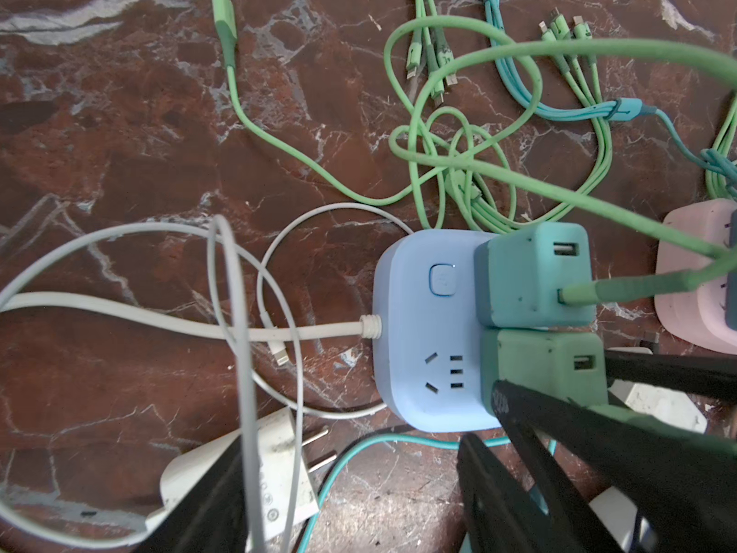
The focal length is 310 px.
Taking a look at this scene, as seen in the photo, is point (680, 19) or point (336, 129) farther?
point (680, 19)

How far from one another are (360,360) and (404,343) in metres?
0.039

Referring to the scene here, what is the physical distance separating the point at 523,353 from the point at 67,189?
0.232 m

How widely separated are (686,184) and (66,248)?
43.7 cm

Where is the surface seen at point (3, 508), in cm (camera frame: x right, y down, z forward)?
(-16.4, 9.7, 13.3)

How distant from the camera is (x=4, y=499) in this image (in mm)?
134

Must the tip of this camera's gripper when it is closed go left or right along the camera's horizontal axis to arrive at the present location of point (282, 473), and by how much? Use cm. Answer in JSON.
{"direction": "left", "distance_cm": 3.6}

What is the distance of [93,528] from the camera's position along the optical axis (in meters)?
0.141

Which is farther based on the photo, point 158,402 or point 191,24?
point 191,24

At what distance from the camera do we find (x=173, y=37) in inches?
6.71

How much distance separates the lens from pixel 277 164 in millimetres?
180

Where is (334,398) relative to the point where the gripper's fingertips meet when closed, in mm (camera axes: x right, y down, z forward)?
(-16, 14, 82)

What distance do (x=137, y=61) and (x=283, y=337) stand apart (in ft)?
0.533

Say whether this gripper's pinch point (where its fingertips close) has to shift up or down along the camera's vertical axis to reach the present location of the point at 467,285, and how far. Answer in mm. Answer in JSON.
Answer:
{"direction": "up", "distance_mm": 46}

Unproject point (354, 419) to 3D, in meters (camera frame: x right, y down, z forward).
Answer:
(-0.008, 0.077, 0.178)

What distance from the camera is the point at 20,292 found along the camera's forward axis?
0.141m

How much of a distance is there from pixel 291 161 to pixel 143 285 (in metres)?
0.102

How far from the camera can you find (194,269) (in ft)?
0.534

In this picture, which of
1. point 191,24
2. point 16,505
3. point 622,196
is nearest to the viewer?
point 16,505

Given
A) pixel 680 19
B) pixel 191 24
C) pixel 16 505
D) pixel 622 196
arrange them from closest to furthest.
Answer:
pixel 16 505 < pixel 191 24 < pixel 622 196 < pixel 680 19

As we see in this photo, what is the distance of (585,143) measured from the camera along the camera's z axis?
24.3 centimetres

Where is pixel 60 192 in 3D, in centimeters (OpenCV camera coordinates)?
(-15.5, -3.9, 14.9)

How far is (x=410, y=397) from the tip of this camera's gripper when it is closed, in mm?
63

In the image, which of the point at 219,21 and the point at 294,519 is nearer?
the point at 294,519

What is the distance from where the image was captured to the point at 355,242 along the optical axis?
0.616 ft

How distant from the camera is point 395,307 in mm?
154

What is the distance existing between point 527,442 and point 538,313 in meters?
0.048
